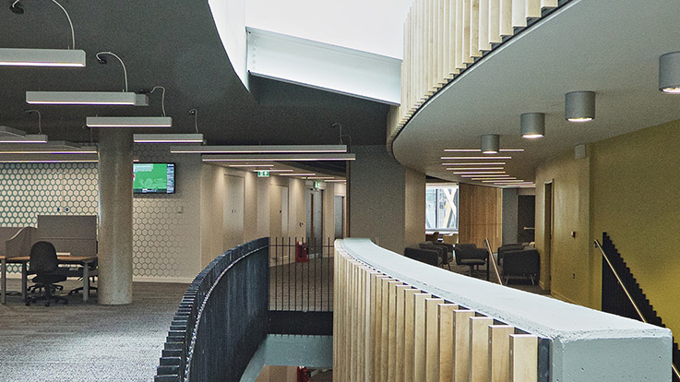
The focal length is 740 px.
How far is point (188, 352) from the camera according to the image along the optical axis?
330 centimetres

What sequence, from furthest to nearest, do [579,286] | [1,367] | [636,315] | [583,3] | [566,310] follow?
[579,286] → [636,315] → [1,367] → [583,3] → [566,310]

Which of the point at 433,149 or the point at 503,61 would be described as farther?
the point at 433,149

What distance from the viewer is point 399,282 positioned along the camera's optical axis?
11.4ft

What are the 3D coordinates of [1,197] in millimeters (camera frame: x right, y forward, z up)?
(-8919, 18949, -190)

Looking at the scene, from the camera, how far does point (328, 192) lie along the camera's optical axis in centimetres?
3090

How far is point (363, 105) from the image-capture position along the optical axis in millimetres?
11082

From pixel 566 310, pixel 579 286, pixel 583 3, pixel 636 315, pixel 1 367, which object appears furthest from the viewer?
pixel 579 286

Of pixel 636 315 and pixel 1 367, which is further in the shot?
pixel 636 315

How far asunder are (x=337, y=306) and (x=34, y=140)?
9018 millimetres

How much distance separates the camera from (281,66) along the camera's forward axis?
365 inches

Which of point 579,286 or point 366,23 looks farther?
point 579,286

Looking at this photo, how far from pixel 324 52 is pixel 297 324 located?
386 centimetres

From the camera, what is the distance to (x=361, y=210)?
52.2ft

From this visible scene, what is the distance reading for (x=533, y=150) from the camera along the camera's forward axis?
1219 centimetres

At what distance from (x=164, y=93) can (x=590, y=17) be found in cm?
685

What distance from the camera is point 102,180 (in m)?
12.0

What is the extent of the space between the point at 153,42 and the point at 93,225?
7767 mm

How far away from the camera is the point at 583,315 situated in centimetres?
211

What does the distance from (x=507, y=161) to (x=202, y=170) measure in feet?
23.1

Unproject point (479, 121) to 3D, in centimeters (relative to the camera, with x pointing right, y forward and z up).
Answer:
(150, 834, 76)

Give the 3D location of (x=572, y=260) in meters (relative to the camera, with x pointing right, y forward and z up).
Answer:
(3.55, 11.79, -1.09)

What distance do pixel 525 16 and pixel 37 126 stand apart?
10894mm
